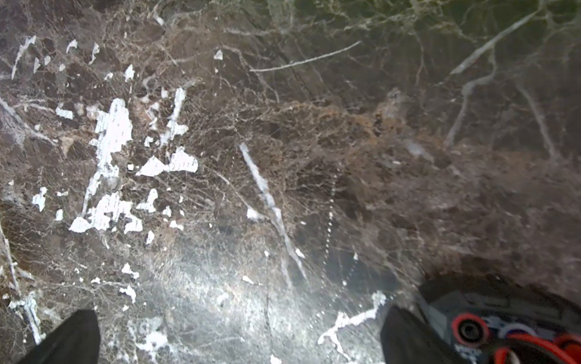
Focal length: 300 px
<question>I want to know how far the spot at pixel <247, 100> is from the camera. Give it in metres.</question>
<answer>0.190 metres</answer>
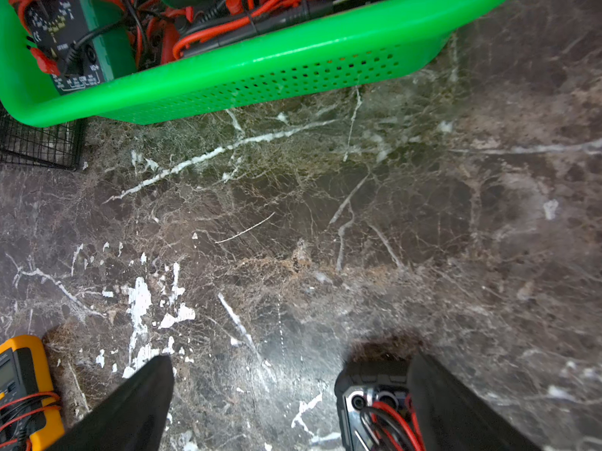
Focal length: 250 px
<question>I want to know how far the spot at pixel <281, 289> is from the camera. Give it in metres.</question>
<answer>0.212 metres</answer>
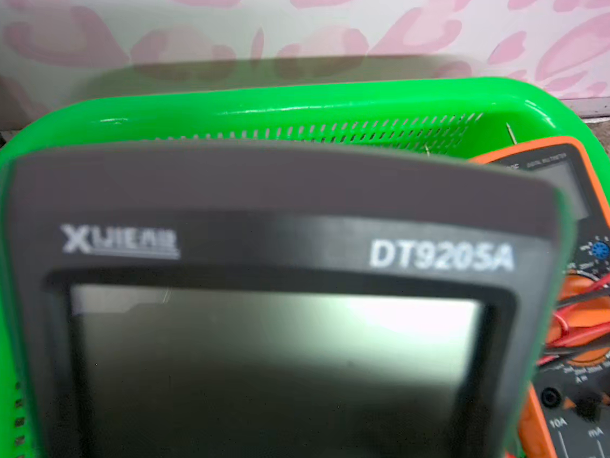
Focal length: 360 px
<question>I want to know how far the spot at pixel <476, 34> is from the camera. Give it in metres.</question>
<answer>0.308 metres</answer>
